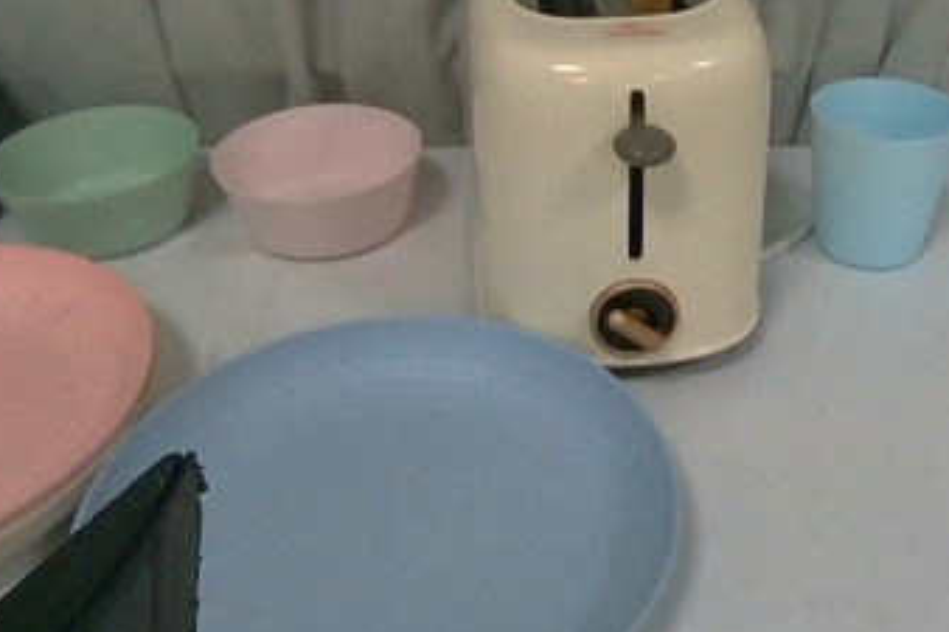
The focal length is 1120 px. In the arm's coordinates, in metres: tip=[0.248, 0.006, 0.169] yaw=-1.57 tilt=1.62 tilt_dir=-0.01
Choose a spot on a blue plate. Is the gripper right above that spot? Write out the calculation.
Blue plate: at (394, 537)
Where the gripper would land: below the picture
Gap right in the picture ≈ -0.064 m
Gap up in the picture ≈ 0.244 m
Picture right, in the arm's axes = (cos(yaw), sin(yaw)) = (cos(-1.57), sin(-1.57)) = (0.001, -1.000)
Picture up, in the arm's axes = (-sin(yaw), cos(yaw)) = (1.000, 0.001)
Move = gap right * picture right + gap up * picture up = -0.064 * (0.001, -1.000) + 0.244 * (1.000, 0.001) = (0.244, 0.064) m
New position = tip + move = (0.248, 0.006) + (0.244, 0.064) = (0.492, 0.070) m
Length of the move = sqrt(0.244^2 + 0.064^2) = 0.252 m
Lined up (within 0.02 m)? 0.252 >= 0.02, so no
